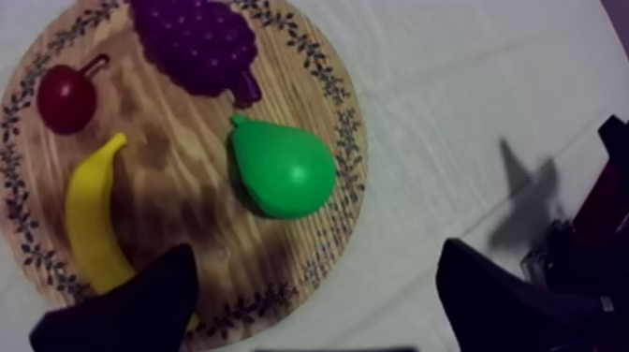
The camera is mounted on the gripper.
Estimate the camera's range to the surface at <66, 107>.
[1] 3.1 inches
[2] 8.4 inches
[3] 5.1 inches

2

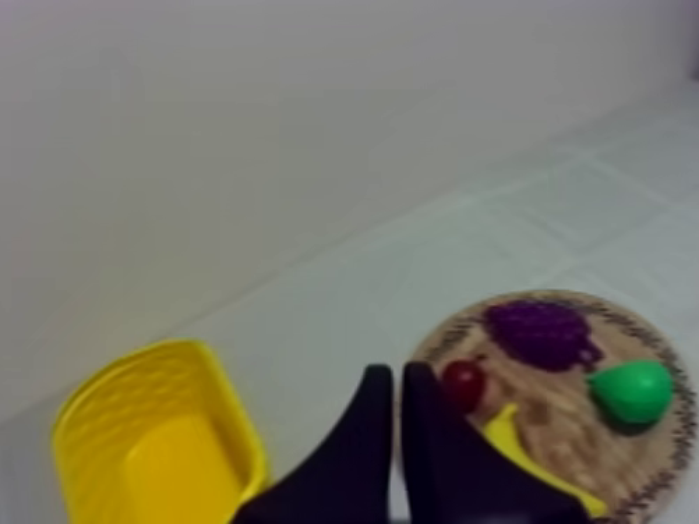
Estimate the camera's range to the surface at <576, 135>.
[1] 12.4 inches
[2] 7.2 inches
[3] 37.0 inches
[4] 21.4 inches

3

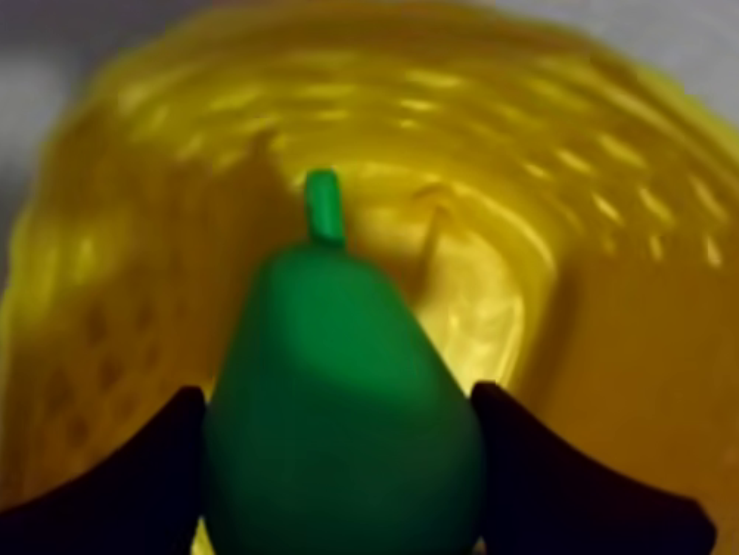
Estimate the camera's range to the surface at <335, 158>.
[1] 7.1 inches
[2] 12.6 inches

1

